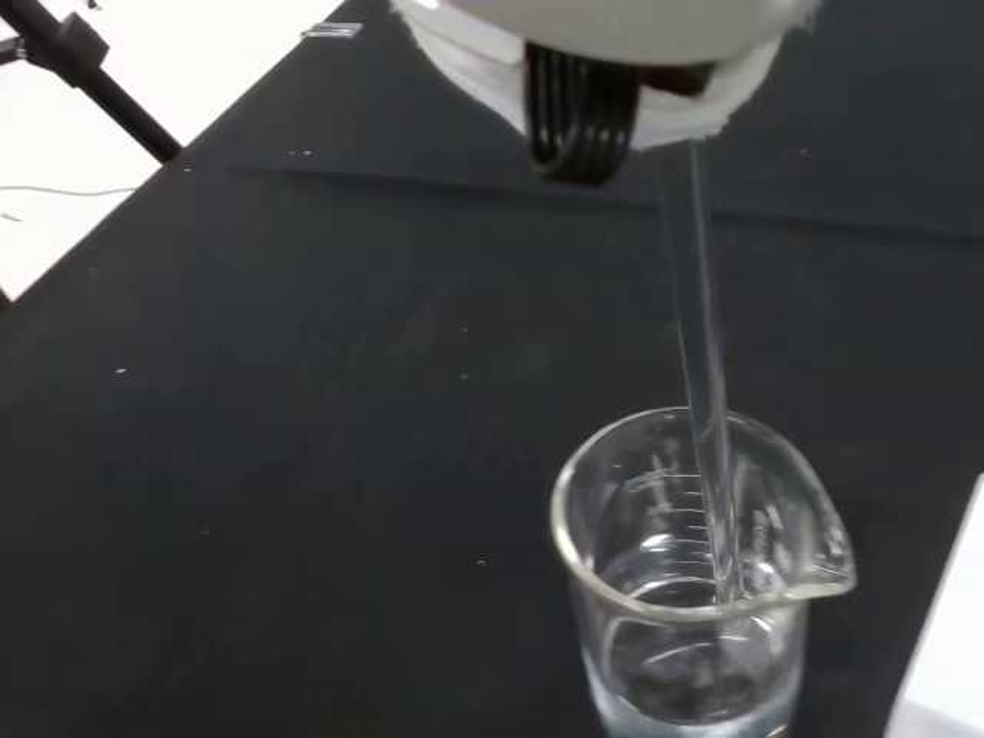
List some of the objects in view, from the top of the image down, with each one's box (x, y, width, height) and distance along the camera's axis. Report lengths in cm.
- black tripod leg: [0, 0, 181, 163], 59.8 cm
- clear glass beaker: [550, 407, 306, 331], 26.4 cm

